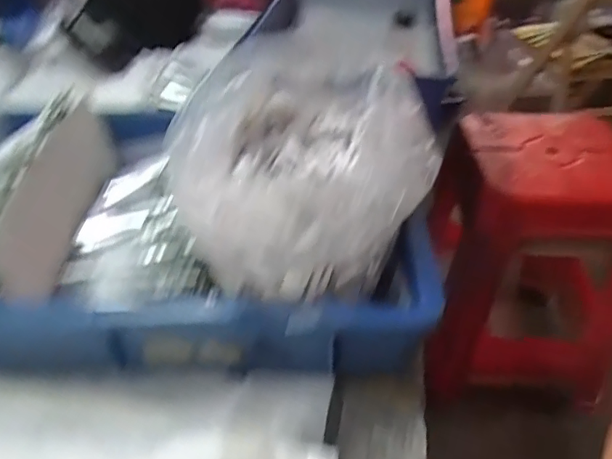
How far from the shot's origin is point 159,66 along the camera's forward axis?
2.426 feet

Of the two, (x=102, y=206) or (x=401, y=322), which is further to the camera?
(x=102, y=206)

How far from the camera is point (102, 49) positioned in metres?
0.80

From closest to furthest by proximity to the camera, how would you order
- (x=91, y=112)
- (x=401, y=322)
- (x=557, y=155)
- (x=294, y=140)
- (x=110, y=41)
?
(x=401, y=322)
(x=294, y=140)
(x=91, y=112)
(x=110, y=41)
(x=557, y=155)

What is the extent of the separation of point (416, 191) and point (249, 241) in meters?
0.12

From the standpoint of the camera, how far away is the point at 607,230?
2.694 feet

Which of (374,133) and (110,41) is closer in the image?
(374,133)

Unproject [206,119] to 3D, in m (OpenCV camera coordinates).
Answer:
(-0.073, -0.081, 0.388)

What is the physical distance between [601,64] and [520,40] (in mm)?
367

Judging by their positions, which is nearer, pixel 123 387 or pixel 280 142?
pixel 123 387

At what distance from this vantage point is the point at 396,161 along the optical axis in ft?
1.21

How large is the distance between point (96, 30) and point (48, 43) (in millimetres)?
94

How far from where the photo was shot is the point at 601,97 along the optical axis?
200.2 cm

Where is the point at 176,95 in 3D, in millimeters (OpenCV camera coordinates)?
(-181, -186, 733)

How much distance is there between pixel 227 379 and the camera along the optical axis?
363mm

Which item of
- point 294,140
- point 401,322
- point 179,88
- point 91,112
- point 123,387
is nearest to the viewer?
point 401,322

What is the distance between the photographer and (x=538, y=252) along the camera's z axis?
0.88m

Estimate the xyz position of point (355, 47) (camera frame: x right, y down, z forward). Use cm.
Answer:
(9.2, -34.0, 98.7)

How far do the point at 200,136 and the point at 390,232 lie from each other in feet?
0.49

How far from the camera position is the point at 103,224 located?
45.6cm

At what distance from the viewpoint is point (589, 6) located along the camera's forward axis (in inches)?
67.26

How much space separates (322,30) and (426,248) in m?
0.73

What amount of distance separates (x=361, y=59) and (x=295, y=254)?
0.76 meters
